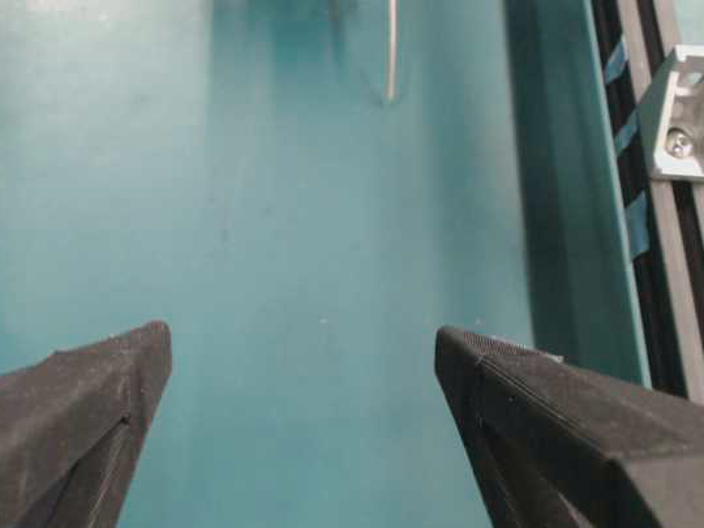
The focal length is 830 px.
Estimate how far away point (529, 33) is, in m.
0.317
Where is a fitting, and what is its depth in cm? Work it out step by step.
Position in the image: (679, 124)
Endpoints: (676, 46), (676, 180)
Size in pixels = 180 - 46 = 134 px
Actual size ≈ 3.8 cm
Distance from the camera = focal length · actual size / size in pixels = 830 · 3.8 / 134 = 23.5 cm
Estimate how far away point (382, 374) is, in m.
0.257
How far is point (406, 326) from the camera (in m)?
0.264
